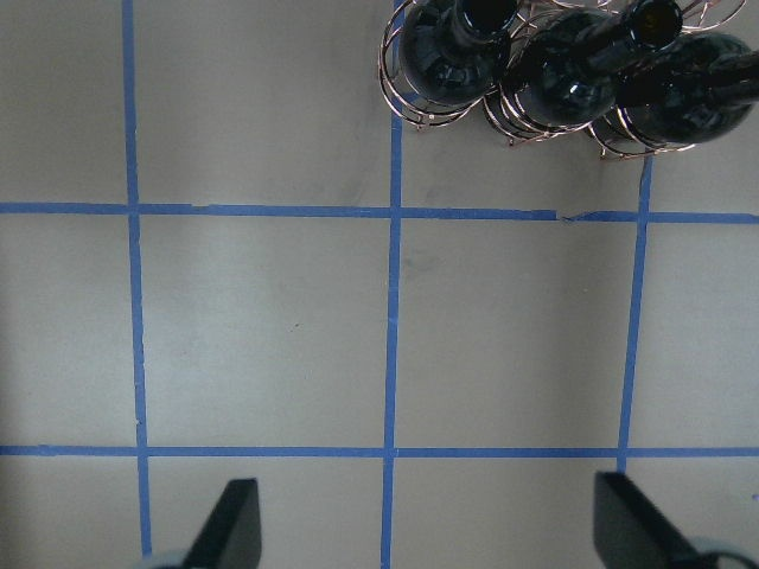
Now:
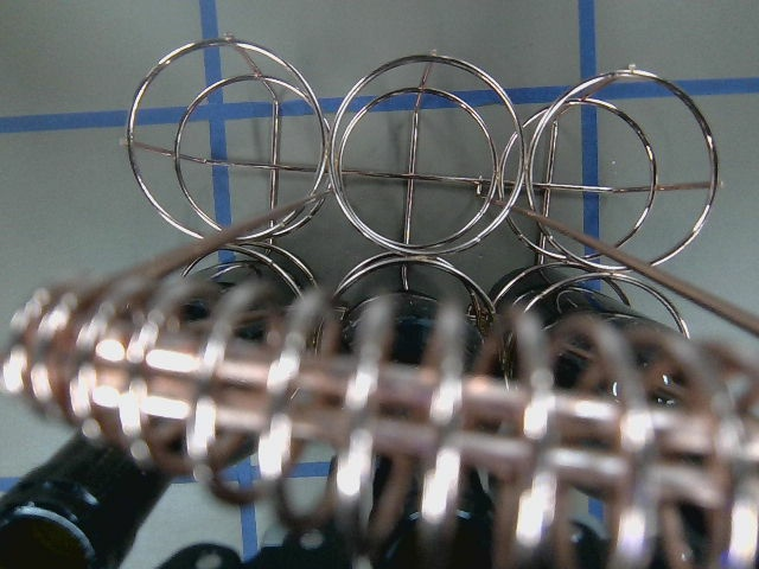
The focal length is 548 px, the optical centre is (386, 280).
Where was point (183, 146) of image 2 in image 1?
out of view
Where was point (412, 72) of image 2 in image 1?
out of view
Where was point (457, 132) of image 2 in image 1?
out of view
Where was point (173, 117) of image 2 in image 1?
out of view
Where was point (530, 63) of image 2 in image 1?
out of view
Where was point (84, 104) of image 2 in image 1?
out of view
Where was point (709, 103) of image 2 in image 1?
out of view
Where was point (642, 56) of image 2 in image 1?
out of view
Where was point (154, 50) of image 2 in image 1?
out of view
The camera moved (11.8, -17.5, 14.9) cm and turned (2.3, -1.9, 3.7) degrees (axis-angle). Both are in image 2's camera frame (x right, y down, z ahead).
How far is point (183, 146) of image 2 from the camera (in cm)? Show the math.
In image 1: out of view, so can't triangulate
Depth by eye: about 34.7 cm
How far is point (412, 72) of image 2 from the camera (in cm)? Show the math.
In image 1: out of view, so can't triangulate
Depth by eye: about 34.3 cm
